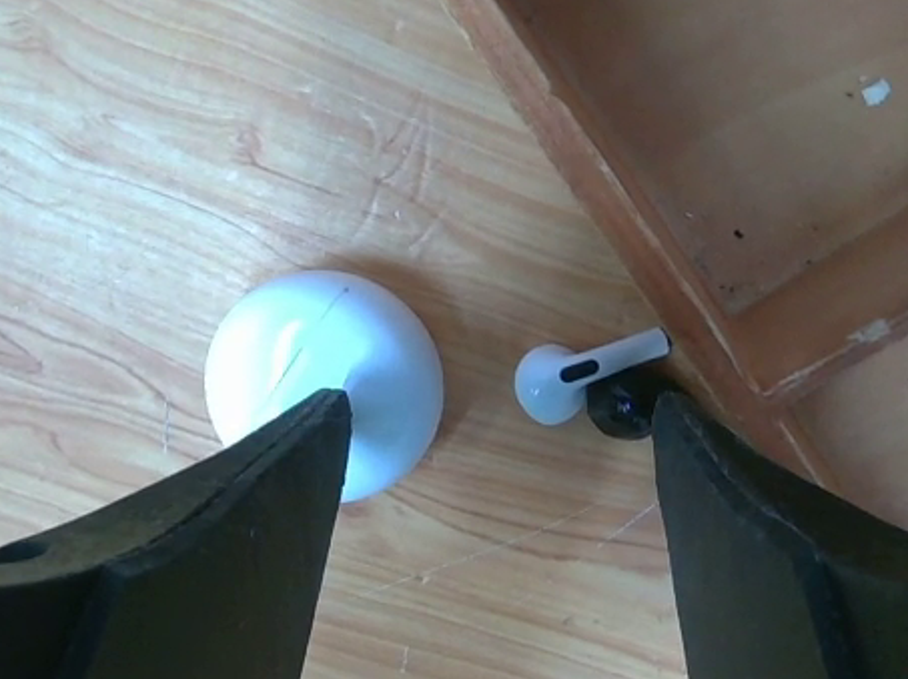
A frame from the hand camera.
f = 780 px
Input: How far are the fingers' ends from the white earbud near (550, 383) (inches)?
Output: Something like 0.5 in.
